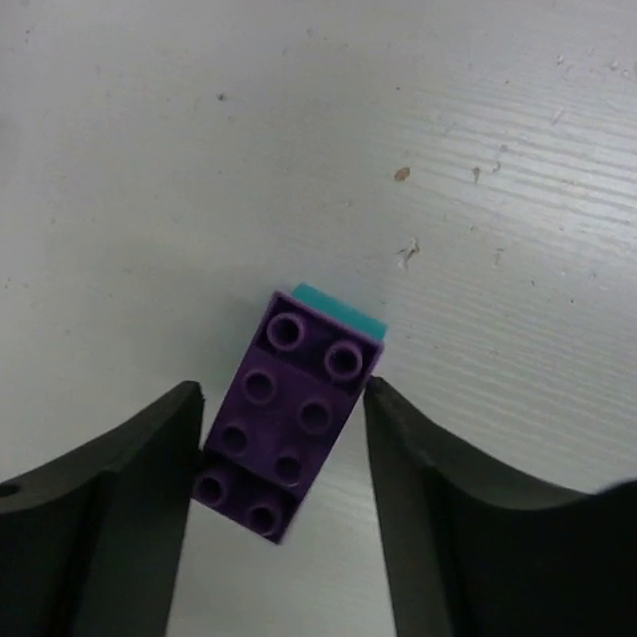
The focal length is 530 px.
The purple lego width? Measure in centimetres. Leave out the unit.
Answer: 3.1
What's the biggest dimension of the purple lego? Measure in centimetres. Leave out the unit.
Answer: 6.1
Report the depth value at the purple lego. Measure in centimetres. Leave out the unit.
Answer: 13.9
